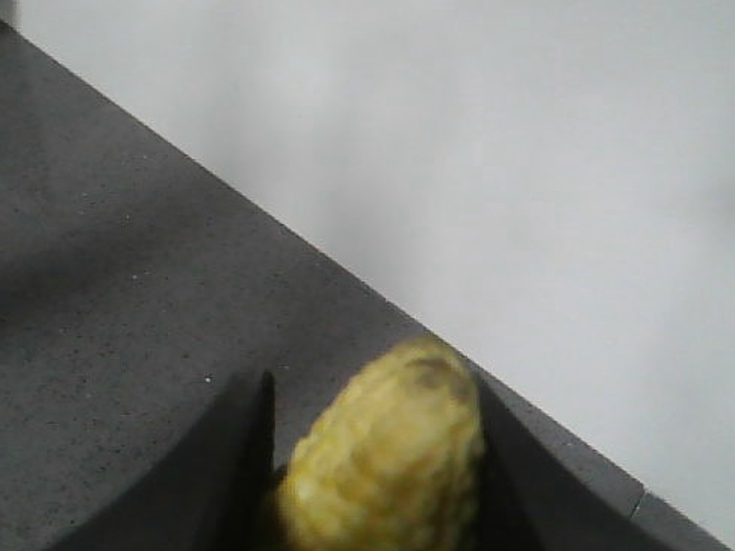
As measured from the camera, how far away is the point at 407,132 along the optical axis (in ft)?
1.977

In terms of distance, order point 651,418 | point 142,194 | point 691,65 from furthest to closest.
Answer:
point 142,194
point 651,418
point 691,65

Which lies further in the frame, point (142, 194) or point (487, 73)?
point (142, 194)

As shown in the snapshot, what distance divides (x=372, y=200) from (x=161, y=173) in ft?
0.815

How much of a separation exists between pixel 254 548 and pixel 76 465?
0.531 m

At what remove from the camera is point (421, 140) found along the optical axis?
0.598 meters

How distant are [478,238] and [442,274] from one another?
0.061m

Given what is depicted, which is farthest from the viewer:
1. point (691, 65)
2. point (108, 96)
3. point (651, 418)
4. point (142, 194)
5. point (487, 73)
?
point (108, 96)

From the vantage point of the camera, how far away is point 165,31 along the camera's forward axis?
0.723 m

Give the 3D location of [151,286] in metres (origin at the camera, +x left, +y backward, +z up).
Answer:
(0.193, -0.675, -0.010)

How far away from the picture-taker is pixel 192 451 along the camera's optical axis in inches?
3.50

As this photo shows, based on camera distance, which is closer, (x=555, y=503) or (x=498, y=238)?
(x=555, y=503)

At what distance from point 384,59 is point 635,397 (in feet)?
1.080

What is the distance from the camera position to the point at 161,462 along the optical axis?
0.089 metres

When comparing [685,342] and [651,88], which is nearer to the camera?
[651,88]

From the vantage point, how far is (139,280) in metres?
0.676

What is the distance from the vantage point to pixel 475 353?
2.248ft

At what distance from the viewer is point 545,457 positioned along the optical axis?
0.092 meters

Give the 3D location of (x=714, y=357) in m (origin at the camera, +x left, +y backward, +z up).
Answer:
(-0.244, -0.537, -0.058)

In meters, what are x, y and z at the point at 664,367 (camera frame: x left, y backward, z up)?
(-0.221, -0.567, -0.068)

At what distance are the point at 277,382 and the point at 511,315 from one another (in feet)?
0.671

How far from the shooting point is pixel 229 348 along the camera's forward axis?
64.8 cm

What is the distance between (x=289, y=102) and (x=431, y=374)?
59.8 centimetres
